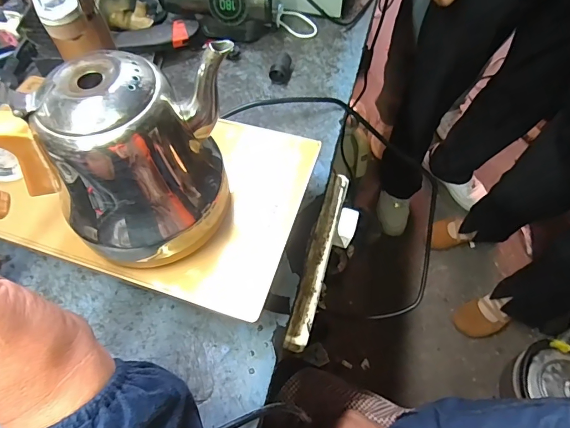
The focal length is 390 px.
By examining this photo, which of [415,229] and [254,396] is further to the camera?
[415,229]

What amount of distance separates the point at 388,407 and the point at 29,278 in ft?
1.71

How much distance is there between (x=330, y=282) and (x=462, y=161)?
579 mm

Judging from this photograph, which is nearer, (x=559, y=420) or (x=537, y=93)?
(x=559, y=420)

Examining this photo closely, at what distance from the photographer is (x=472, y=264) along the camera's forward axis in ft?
4.27

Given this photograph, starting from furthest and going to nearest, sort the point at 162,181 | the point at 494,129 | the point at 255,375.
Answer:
the point at 494,129 > the point at 255,375 > the point at 162,181

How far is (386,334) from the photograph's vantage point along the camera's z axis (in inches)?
45.60

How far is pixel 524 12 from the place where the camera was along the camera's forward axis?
75.5 cm

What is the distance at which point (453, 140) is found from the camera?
125.9cm

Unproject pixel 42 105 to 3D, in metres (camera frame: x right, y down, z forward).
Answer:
(-0.157, -0.070, 0.248)

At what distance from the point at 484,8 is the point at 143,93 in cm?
73.1

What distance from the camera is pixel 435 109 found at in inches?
37.43

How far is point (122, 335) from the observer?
361 mm

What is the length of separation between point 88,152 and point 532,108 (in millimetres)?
1002

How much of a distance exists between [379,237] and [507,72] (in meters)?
0.61

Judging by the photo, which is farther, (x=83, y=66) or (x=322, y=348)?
(x=322, y=348)

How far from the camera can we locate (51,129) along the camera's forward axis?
245 millimetres

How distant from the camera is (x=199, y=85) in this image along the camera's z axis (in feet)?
0.90

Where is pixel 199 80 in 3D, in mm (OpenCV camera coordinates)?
(-60, -93, 271)

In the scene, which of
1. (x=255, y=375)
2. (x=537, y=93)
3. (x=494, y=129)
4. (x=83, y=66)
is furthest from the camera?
(x=494, y=129)

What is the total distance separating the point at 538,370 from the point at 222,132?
991mm

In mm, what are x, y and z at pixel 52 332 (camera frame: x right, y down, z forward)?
(-116, 59, 192)

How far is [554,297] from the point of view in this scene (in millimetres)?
1179
